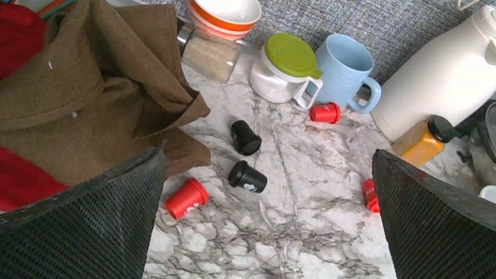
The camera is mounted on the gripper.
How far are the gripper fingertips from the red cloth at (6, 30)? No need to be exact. 442 mm
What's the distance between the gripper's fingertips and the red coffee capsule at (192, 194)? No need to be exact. 285 mm
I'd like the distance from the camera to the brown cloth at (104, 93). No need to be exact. 390 mm
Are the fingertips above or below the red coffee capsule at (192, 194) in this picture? above
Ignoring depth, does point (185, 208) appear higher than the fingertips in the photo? no
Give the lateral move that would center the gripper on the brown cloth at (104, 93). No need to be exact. left 170 mm
